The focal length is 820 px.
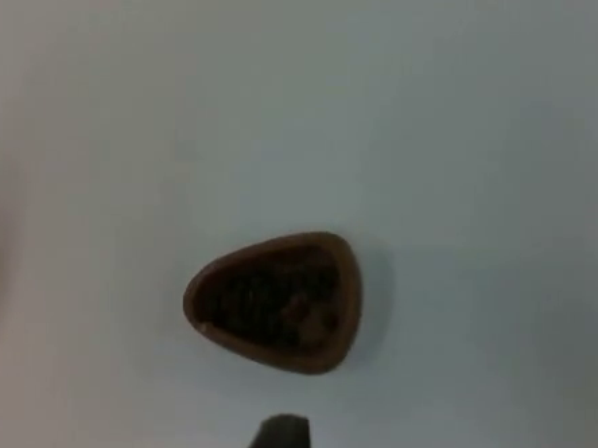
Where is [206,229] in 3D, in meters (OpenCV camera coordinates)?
(-0.054, 0.003, 0.483)

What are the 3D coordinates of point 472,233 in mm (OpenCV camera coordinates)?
(96, 5, 449)

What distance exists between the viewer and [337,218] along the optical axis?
0.47 m

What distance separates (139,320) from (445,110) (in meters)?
0.21

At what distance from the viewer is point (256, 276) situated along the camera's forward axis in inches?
17.89

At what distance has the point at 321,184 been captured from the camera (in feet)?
1.57

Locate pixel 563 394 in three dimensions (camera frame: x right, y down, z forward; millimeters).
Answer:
(133, 86, 406)

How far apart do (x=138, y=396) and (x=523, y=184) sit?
0.24m

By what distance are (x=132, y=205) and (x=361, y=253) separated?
0.470ft

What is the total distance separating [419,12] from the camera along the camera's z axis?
512 mm

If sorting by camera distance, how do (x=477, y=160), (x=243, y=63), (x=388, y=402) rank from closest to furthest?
(x=388, y=402)
(x=477, y=160)
(x=243, y=63)

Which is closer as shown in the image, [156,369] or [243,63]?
[156,369]

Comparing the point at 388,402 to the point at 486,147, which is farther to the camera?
the point at 486,147

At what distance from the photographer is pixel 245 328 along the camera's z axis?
1.461 ft

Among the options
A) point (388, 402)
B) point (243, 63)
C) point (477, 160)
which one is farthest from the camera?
point (243, 63)

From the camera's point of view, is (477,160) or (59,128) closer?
(477,160)

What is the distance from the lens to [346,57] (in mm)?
511

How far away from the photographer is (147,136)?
0.52 m

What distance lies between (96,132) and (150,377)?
164 millimetres

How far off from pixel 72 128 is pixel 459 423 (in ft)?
0.98

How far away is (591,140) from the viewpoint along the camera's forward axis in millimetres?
456

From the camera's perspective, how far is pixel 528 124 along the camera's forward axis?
1.535 ft

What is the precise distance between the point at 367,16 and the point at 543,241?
18.4 cm
